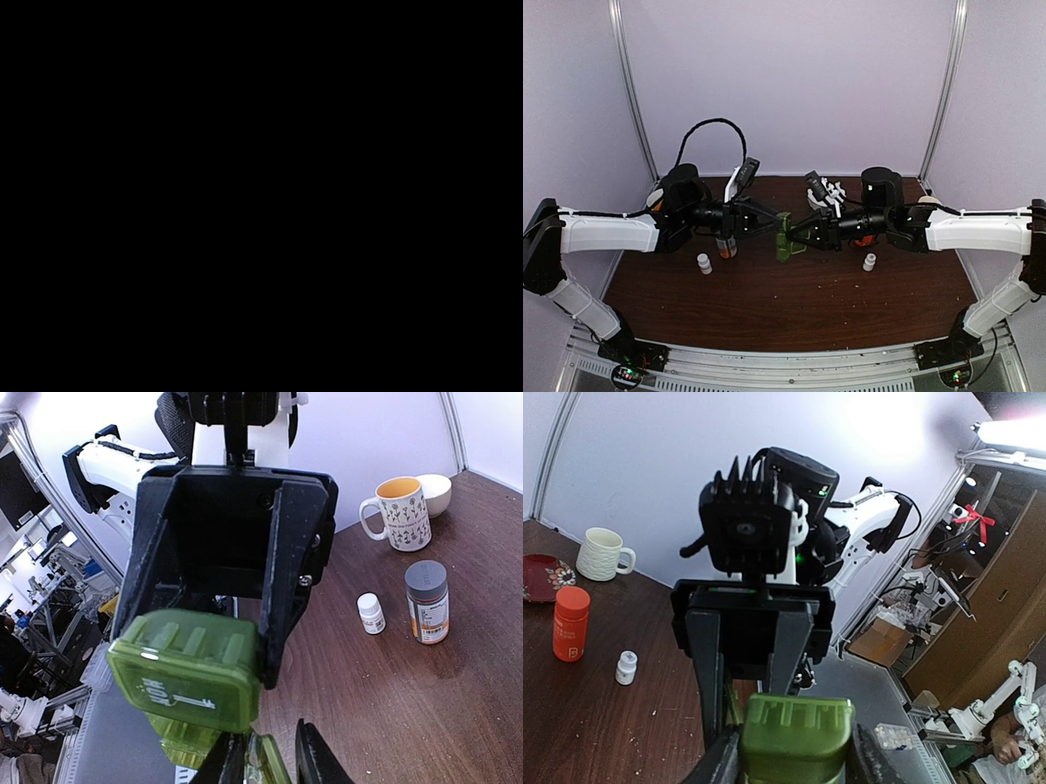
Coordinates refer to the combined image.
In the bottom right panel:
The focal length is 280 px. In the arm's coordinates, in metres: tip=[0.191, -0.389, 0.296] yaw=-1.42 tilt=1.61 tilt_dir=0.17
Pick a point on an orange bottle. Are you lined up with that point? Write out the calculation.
Orange bottle: at (571, 623)
Where the gripper would land, going straight down: (794, 739)
Offset right in the image ~ -0.234 m
Offset up in the image ~ 0.184 m
Image right, in the arm's axes = (cos(yaw), sin(yaw)) = (cos(-1.42), sin(-1.42)) = (0.150, -0.989)
Image up, in the arm's axes = (-sin(yaw), cos(yaw)) = (0.989, 0.150)
Move = offset right * image right + offset up * image up = -0.234 * (0.150, -0.989) + 0.184 * (0.989, 0.150) = (0.147, 0.259) m
Goal = tip + move = (0.191, -0.389) + (0.147, 0.259) = (0.338, -0.130) m
Distance to move = sqrt(0.147**2 + 0.259**2) = 0.298 m
Lined up (within 0.02 m)? 0.298 >= 0.02, so no
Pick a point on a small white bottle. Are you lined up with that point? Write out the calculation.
Small white bottle: at (626, 668)
Where the gripper would land, going straight down: (794, 739)
Offset right in the image ~ -0.145 m
Offset up in the image ~ 0.209 m
Image right, in the arm's axes = (cos(yaw), sin(yaw)) = (cos(-1.42), sin(-1.42)) = (0.150, -0.989)
Image up, in the arm's axes = (-sin(yaw), cos(yaw)) = (0.989, 0.150)
Move = offset right * image right + offset up * image up = -0.145 * (0.150, -0.989) + 0.209 * (0.989, 0.150) = (0.185, 0.175) m
Goal = tip + move = (0.191, -0.389) + (0.185, 0.175) = (0.376, -0.214) m
Distance to move = sqrt(0.185**2 + 0.175**2) = 0.255 m
Lined up (within 0.02 m)? 0.255 >= 0.02, so no
